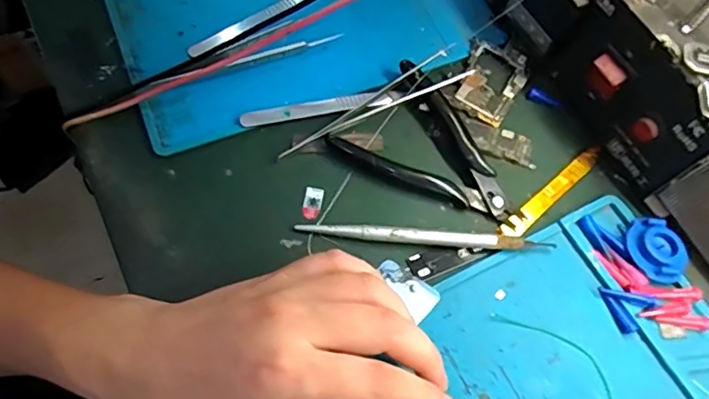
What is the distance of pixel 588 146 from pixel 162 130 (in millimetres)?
263

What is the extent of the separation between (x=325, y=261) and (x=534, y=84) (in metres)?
0.20

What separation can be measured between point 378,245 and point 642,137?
0.496 feet

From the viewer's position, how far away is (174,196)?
32.3 cm

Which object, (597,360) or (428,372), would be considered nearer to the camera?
(428,372)

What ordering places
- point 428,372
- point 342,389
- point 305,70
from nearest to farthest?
point 342,389
point 428,372
point 305,70

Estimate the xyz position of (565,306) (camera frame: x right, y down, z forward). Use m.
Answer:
(0.114, 0.058, 0.314)

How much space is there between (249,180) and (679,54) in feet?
0.75

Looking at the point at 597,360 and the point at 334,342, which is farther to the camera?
the point at 597,360

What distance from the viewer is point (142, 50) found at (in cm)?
35.9

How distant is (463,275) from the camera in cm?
31.7

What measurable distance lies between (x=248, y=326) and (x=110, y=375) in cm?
7.0

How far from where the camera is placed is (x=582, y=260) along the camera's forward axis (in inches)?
12.76

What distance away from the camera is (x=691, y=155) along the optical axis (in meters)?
0.30

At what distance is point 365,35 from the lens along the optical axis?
37.6 cm

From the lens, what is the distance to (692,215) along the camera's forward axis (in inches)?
12.77

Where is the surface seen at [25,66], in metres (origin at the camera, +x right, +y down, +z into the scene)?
(-0.640, -0.258, 1.021)

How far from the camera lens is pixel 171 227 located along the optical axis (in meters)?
0.32

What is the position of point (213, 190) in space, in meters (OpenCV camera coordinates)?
(-0.085, -0.005, 0.326)

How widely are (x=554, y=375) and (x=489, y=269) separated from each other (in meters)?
0.06

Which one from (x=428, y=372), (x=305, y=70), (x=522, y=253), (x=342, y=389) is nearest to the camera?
(x=342, y=389)

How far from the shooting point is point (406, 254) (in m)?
0.32

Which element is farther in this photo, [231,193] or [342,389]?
[231,193]
